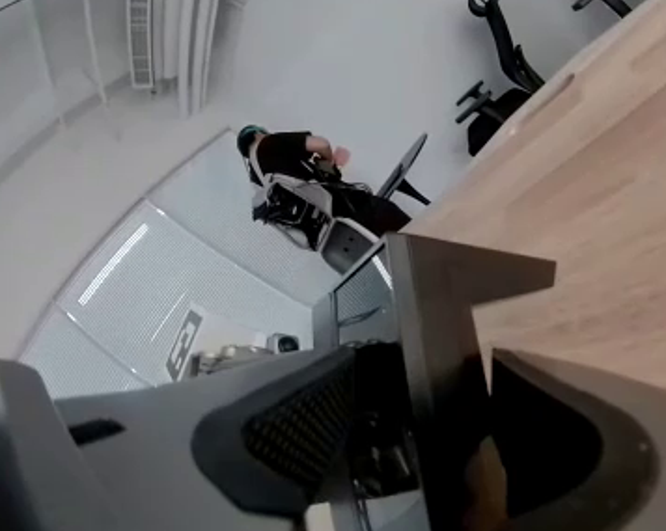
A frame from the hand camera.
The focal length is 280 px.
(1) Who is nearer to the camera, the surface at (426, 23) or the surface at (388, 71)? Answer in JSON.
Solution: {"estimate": "surface at (426, 23)"}
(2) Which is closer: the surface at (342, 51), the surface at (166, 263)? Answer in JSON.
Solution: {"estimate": "surface at (342, 51)"}
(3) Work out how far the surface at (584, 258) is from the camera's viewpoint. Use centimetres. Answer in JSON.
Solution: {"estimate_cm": 13}
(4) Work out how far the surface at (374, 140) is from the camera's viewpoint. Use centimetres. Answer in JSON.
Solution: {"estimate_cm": 218}
